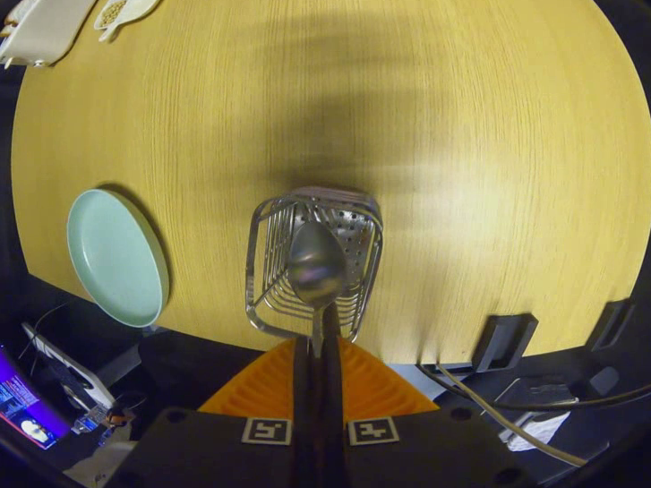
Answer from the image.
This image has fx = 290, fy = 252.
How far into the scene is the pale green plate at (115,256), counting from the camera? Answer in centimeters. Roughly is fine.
33
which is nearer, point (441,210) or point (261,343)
point (441,210)
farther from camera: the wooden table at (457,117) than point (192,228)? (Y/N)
N
